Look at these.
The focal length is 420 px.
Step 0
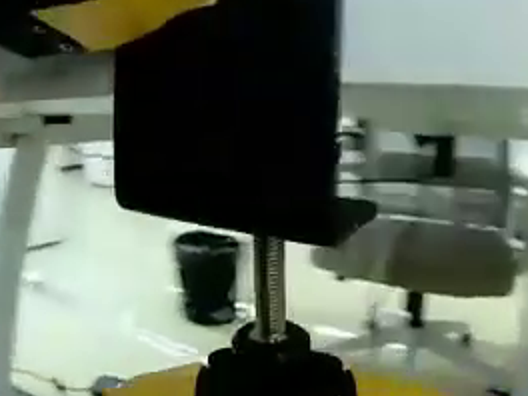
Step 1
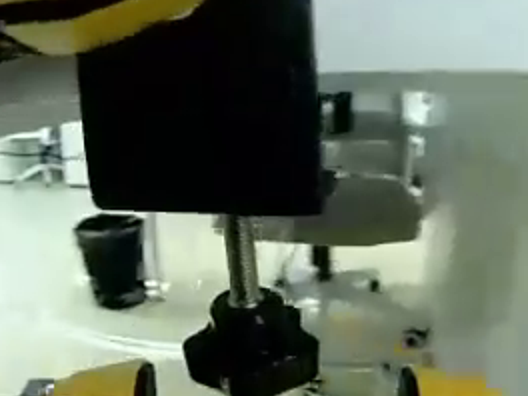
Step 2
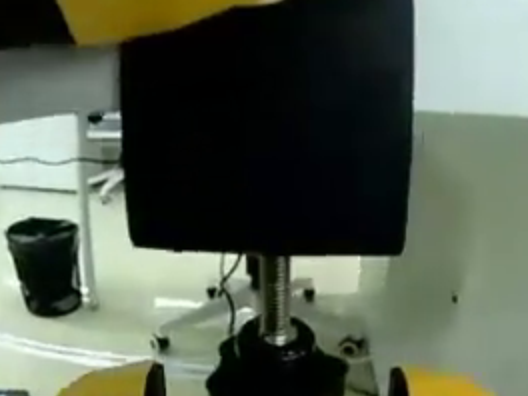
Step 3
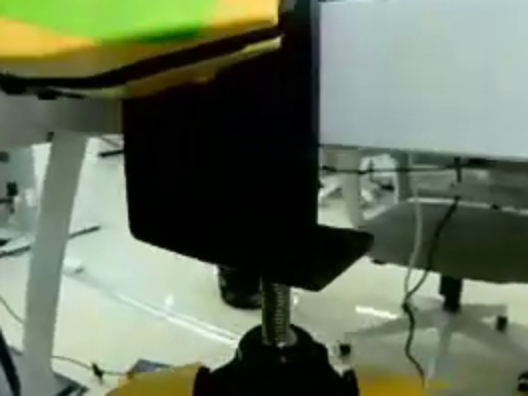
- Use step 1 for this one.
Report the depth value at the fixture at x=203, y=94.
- 0.07 m.
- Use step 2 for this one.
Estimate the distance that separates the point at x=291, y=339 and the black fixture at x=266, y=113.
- Around 0.06 m, point to point.
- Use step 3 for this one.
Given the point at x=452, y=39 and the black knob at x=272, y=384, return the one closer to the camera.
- The point at x=452, y=39, it seems.
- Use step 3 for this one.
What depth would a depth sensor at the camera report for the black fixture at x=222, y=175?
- 0.08 m, roughly.
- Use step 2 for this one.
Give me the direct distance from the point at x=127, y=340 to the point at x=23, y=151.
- 2.17 m or so.
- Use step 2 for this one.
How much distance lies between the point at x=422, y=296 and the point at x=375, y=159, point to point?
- The distance is about 0.70 m.
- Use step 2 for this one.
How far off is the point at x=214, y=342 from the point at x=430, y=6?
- About 1.22 m.
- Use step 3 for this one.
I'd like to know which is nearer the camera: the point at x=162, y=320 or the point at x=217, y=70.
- The point at x=217, y=70 is closer to the camera.
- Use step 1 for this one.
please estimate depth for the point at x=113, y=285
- Around 1.38 m.
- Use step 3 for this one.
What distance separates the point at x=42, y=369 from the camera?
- Somewhere near 0.66 m.
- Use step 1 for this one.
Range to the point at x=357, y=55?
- I'd say 0.07 m.
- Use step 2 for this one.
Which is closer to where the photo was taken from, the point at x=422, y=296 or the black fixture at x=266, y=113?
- The closer one is the black fixture at x=266, y=113.
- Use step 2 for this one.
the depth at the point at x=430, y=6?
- Approximately 0.06 m.
